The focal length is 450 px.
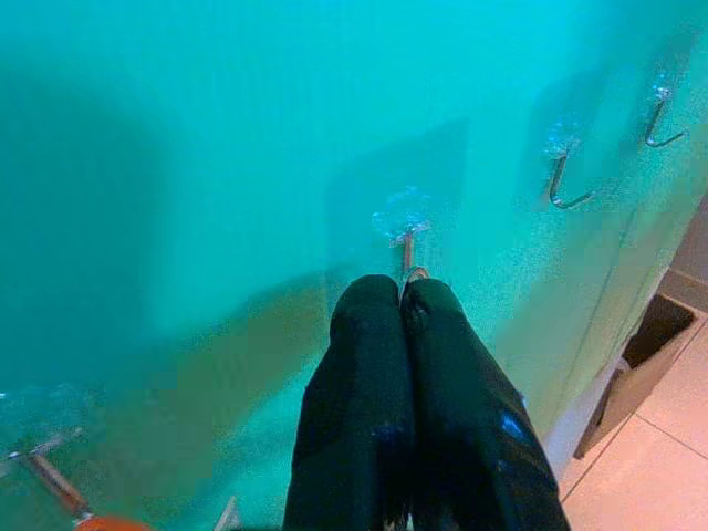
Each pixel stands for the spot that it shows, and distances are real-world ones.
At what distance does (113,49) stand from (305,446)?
61 mm

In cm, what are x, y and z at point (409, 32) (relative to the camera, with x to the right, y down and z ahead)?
(1.0, -4.6, 8.9)

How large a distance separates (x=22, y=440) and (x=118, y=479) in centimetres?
2.5

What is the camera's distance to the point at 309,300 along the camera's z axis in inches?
4.30

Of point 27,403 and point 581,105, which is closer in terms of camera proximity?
point 27,403

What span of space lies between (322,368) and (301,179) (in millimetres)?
38

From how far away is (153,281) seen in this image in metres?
0.080

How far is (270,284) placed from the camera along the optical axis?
9.9cm

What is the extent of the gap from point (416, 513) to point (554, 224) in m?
0.149

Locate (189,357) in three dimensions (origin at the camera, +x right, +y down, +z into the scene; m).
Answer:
(-0.035, 0.020, 0.095)

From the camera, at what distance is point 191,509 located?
11.7 centimetres

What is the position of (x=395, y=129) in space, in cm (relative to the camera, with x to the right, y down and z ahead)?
(0.8, -3.0, 10.0)

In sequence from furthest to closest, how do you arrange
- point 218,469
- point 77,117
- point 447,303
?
point 218,469
point 447,303
point 77,117

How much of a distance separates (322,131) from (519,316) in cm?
14.3

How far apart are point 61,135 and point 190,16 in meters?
0.025

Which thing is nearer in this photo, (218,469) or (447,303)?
(447,303)

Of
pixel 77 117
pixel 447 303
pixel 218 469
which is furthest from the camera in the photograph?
pixel 218 469

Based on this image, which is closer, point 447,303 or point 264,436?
point 447,303

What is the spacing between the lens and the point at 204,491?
0.118 meters

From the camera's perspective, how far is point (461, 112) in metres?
0.111

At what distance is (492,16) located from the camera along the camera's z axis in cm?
10.2

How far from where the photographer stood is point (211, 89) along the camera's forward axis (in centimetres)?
7.0

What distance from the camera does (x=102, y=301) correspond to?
0.076 m
